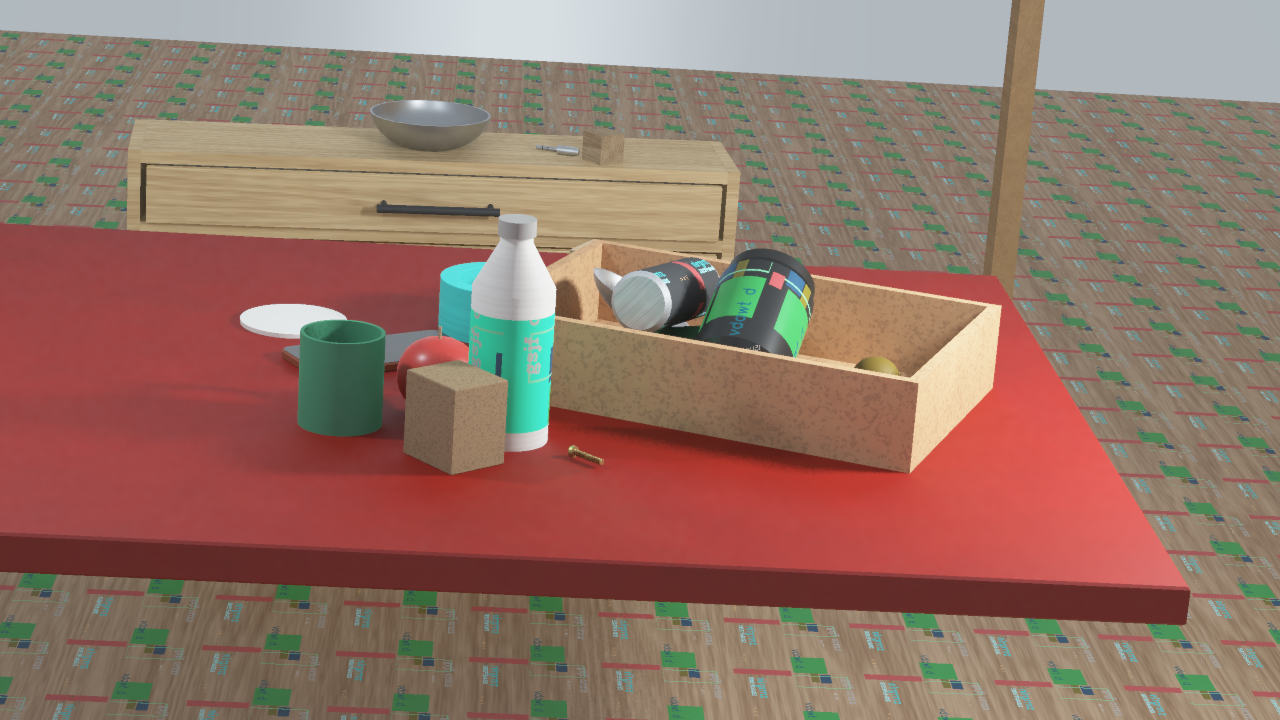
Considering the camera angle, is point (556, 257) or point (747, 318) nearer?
point (747, 318)

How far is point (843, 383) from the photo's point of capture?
219.1 centimetres

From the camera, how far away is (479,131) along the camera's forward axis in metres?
3.672

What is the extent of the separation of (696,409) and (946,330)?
0.287 metres

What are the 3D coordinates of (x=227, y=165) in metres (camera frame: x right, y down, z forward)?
(-0.535, -0.252, 3.595)

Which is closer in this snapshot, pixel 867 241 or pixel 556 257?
pixel 556 257

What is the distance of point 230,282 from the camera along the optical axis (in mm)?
2582

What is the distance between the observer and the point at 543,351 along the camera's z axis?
216.5 cm

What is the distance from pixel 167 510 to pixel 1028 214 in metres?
3.834

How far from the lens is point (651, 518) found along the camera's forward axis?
2.053m

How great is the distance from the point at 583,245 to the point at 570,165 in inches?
43.31

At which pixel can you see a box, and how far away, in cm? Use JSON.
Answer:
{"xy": [455, 417], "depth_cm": 210.1}

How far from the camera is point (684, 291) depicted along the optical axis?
2321mm

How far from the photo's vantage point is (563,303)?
245.0 cm

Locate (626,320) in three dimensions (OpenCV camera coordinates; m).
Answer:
(-0.011, -0.033, 2.302)

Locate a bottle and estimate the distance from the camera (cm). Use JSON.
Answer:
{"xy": [516, 329], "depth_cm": 214.7}

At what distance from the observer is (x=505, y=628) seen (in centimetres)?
339.5

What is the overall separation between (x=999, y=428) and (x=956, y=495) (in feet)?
0.600

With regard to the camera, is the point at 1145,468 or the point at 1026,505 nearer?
the point at 1026,505
